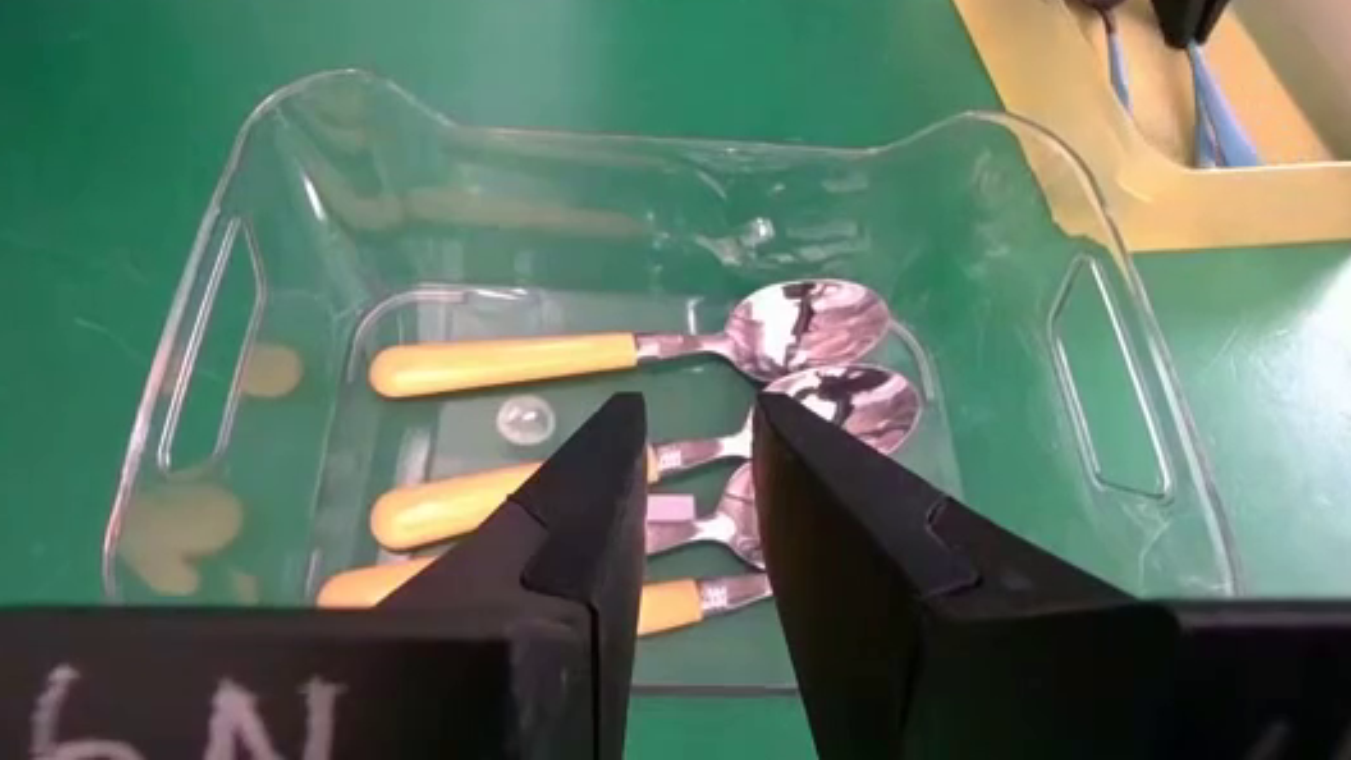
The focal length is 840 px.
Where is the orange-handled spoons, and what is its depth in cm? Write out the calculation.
Position in the image: (541, 362)
Endpoints: (388, 396), (890, 313)
Span in the image = √((890 - 388)² + (396 - 313)²) = 509 px
True span ≈ 18.8 cm
Depth = focal length · true span / span in the image = 840 · 18.8 / 509 = 31.0 cm
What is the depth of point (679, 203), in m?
0.324
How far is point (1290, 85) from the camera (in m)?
0.446
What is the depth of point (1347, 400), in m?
0.345
